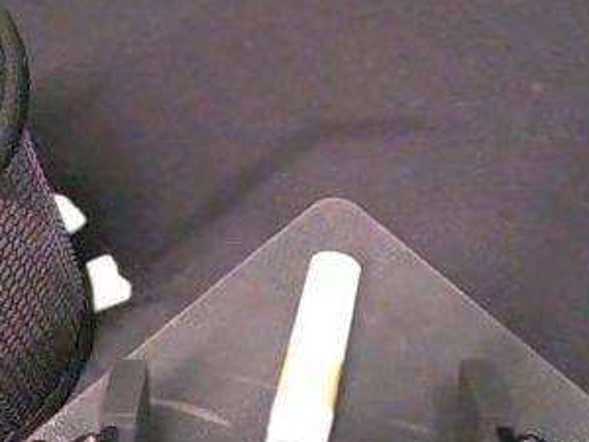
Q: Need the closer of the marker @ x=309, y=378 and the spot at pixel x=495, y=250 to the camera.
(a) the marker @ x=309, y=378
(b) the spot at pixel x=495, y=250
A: (a) the marker @ x=309, y=378
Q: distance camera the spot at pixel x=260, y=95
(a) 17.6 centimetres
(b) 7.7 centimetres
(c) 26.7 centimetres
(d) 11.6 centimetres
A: (c) 26.7 centimetres
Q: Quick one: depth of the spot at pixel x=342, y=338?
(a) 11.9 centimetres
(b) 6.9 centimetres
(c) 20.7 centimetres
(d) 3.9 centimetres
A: (c) 20.7 centimetres
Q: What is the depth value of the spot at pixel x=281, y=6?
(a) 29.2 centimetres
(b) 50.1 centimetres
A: (a) 29.2 centimetres
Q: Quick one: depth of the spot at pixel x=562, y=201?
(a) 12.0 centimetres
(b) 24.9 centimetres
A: (b) 24.9 centimetres
